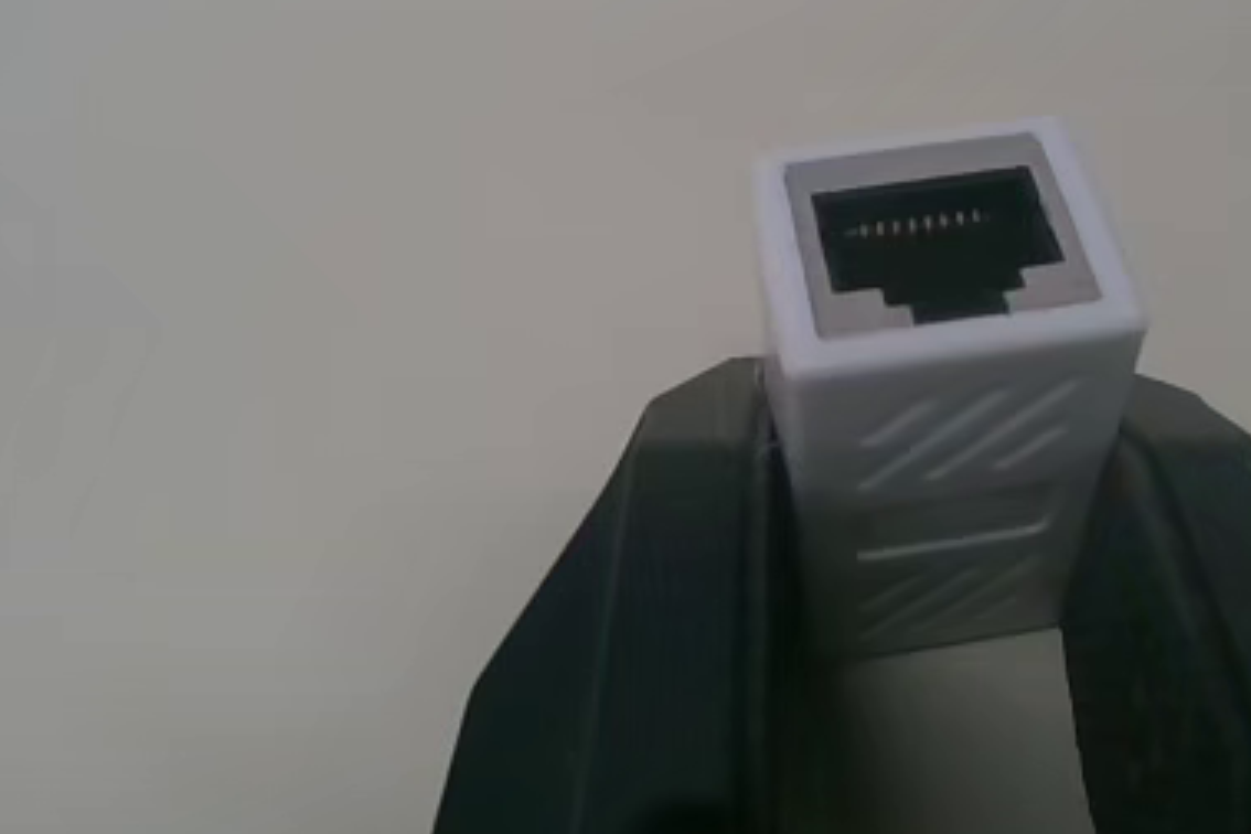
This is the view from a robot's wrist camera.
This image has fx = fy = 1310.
Query: Could you tell me the width of the white coupler? In millimetres, please. No need to be exact.
Result: 20
Query: What is the depth value of the white coupler? In millimetres, please. No need to be exact.
Result: 71
